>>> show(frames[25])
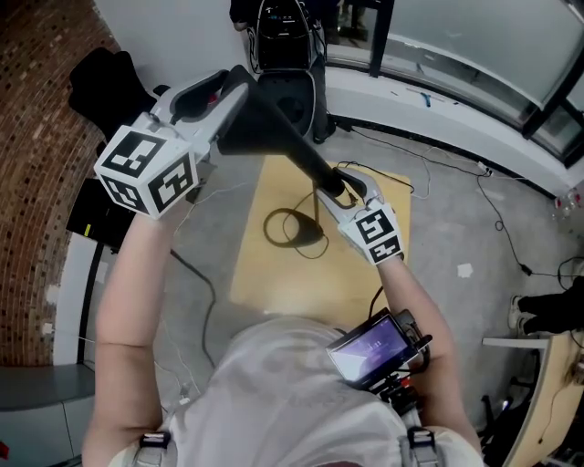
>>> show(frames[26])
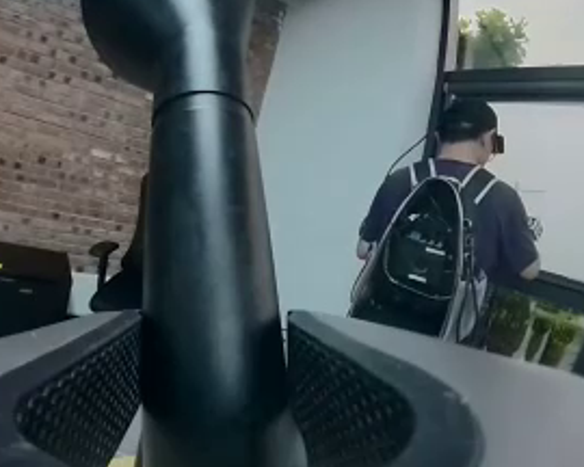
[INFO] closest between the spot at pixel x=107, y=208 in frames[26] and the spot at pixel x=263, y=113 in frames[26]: the spot at pixel x=107, y=208 in frames[26]
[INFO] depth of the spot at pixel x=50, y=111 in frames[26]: 4.4 ft
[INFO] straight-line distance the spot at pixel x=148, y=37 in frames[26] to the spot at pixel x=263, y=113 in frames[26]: 7.4 ft
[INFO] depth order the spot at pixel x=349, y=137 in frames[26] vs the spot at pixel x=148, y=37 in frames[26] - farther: the spot at pixel x=349, y=137 in frames[26]
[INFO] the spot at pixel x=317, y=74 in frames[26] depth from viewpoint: 6.2 ft
